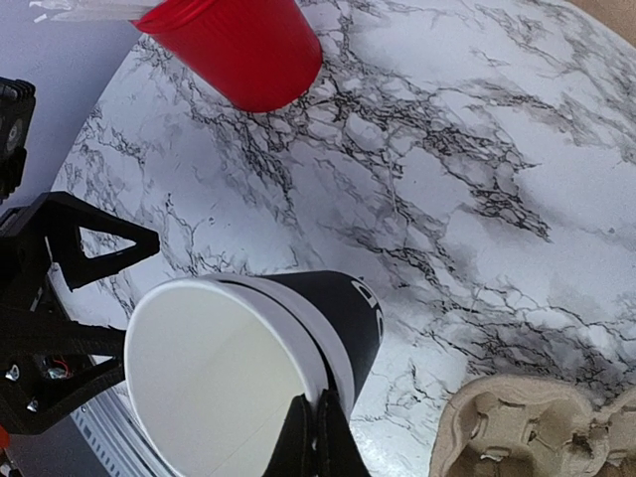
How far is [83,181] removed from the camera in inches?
15.48

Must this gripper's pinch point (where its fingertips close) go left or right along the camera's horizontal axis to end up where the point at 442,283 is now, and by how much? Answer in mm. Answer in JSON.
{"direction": "right", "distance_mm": 92}

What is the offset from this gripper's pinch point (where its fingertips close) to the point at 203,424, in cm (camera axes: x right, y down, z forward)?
(-4.7, 3.0, 3.5)

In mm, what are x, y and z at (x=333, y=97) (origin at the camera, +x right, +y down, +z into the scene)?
(20, -118, 278)

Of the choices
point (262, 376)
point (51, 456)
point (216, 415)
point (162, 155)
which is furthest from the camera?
point (51, 456)

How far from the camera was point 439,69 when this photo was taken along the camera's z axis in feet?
0.816

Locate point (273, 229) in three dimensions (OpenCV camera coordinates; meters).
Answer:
(-0.030, -0.006, 0.279)

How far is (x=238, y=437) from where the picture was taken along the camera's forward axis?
0.430 ft

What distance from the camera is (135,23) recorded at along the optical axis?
17.5 cm

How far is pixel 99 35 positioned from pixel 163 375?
0.500 m

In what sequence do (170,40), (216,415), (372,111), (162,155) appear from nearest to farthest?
(216,415) → (170,40) → (372,111) → (162,155)

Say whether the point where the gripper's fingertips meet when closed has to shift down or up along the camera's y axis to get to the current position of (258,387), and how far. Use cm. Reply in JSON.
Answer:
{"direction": "down", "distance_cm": 2.5}

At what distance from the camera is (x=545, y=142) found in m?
0.213

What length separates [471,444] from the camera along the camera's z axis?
0.198 meters

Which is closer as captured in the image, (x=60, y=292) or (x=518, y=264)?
(x=518, y=264)

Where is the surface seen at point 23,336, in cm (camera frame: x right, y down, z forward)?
(-10.4, 3.6, 9.0)

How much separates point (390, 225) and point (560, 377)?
0.175 m

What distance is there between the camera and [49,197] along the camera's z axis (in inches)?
6.74

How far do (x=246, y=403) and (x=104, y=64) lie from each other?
0.510 m

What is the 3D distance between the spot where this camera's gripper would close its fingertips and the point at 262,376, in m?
0.080

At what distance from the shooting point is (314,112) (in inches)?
11.10

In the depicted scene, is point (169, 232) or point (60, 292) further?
point (60, 292)

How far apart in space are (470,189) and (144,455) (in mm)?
418

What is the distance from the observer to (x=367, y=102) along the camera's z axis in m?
0.267

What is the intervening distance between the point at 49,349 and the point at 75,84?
0.466 metres

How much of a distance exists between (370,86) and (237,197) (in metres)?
0.149

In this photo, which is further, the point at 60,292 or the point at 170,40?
the point at 60,292
